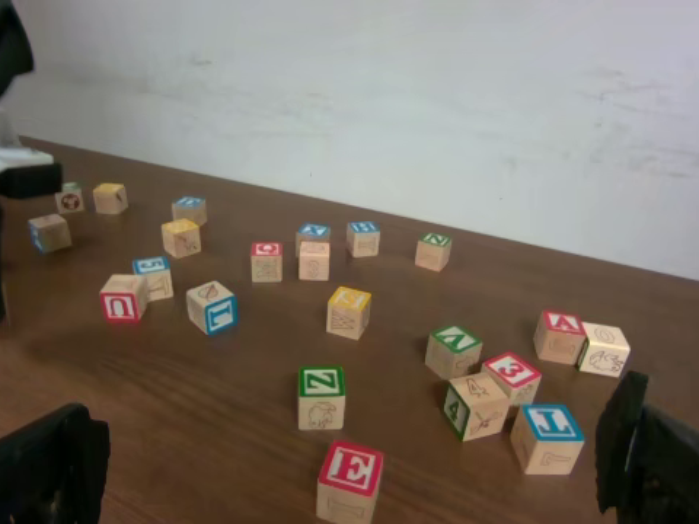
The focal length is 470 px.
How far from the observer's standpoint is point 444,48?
55.2 cm

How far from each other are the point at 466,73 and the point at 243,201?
0.34 metres

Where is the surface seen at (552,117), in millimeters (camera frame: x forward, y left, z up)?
(540, -228, 163)

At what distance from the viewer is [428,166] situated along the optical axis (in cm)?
61.9

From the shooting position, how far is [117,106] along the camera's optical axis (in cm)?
77.7

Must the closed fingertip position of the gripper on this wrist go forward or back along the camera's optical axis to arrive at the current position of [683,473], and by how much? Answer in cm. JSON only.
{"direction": "back", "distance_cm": 2.2}

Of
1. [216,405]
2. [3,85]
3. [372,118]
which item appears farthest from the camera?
[372,118]

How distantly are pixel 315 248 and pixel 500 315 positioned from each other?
19.4cm

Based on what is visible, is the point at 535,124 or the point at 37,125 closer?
the point at 535,124

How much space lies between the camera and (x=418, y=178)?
63.0 centimetres

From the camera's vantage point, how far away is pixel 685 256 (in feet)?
1.80

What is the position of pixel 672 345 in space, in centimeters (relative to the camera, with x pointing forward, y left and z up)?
(43.7, -29.2, -7.6)

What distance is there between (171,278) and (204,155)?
33.5 centimetres

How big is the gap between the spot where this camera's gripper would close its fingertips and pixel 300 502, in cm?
20.7

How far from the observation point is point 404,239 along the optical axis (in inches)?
23.50

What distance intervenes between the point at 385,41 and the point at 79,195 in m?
0.43

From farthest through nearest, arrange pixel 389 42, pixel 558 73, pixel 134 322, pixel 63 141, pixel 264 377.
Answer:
1. pixel 63 141
2. pixel 389 42
3. pixel 558 73
4. pixel 134 322
5. pixel 264 377

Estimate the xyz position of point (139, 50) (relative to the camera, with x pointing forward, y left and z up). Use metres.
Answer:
(0.713, 0.326, 0.328)

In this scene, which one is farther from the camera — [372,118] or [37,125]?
[37,125]

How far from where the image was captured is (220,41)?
654mm

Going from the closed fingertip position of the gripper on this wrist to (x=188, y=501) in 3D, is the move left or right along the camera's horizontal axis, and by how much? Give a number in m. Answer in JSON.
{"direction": "left", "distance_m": 0.088}

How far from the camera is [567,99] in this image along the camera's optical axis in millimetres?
527

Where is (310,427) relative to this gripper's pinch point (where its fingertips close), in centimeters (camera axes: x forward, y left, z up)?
(22.3, 2.2, -7.7)

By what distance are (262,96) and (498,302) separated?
1.411ft

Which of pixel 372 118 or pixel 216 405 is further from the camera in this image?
pixel 372 118

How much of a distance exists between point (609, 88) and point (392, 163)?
0.26 metres

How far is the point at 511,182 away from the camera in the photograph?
587mm
